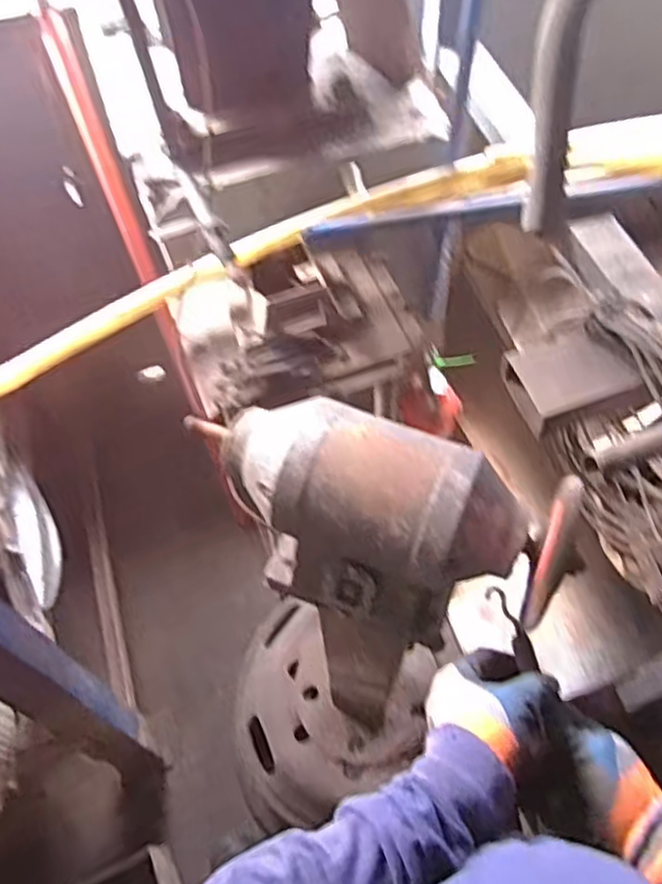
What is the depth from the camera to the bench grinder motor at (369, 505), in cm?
64.1
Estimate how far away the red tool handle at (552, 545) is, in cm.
56.5
